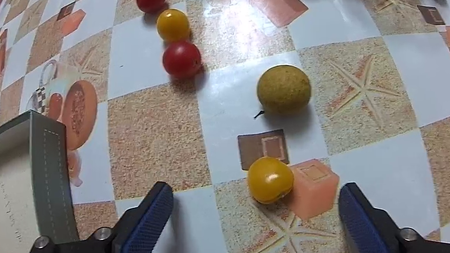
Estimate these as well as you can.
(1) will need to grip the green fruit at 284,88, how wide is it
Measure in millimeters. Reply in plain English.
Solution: The green fruit at 284,88: about 26 millimetres.
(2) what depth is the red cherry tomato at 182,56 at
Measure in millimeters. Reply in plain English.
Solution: The camera is 125 millimetres from the red cherry tomato at 182,56.
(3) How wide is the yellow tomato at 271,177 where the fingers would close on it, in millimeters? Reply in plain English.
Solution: 21 millimetres, roughly.
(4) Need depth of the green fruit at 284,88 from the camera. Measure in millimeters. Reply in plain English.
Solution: Roughly 111 millimetres.
